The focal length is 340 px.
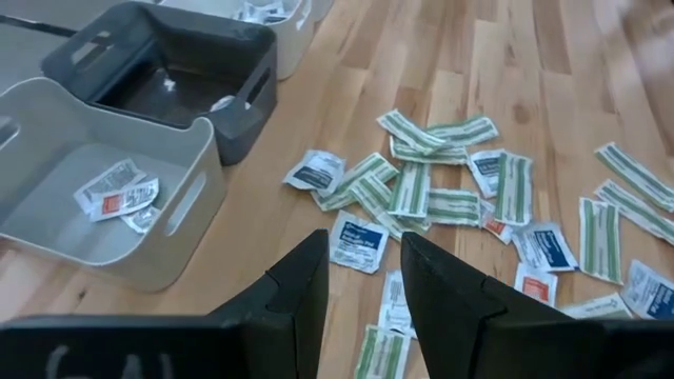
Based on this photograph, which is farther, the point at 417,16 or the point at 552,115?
the point at 417,16

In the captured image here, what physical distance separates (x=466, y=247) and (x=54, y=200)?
388 mm

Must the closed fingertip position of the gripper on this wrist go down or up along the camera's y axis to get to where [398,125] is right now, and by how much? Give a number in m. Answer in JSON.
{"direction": "up", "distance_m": 0.095}

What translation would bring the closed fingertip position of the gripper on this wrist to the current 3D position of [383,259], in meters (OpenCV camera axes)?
(0.029, 0.040, 0.191)

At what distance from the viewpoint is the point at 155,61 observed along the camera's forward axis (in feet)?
1.398

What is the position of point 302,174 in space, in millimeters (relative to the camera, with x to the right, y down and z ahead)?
(-37, -18, 343)

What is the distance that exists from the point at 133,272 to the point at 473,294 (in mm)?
238

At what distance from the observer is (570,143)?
38.2 centimetres

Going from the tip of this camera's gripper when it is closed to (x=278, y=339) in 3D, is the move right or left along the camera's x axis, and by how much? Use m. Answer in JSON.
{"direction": "left", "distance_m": 0.018}

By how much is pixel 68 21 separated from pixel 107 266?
8.028ft

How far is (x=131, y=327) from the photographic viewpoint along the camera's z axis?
0.034 m

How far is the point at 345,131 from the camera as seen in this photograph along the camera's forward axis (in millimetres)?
385

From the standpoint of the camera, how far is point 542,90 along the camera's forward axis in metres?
0.433

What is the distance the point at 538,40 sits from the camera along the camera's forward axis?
19.45 inches

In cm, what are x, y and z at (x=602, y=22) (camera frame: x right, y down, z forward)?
(41.0, -26.3, 52.4)

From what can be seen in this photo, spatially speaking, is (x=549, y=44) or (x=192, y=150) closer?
(x=192, y=150)

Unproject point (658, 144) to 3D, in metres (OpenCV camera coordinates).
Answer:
(0.364, -0.054, 0.384)

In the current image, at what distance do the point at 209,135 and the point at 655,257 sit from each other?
1.357ft

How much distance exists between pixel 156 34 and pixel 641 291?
561 mm

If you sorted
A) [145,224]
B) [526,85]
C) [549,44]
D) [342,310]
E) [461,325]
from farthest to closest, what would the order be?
[549,44], [526,85], [145,224], [342,310], [461,325]

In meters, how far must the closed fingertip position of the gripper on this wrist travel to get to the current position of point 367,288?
0.187

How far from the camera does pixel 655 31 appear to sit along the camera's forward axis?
0.511 m

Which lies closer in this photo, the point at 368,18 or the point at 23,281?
the point at 23,281

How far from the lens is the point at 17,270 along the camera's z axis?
288mm

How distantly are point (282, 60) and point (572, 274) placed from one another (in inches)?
14.65

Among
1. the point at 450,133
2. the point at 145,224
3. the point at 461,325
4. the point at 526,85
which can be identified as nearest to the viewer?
the point at 461,325

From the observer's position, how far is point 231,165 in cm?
35.5
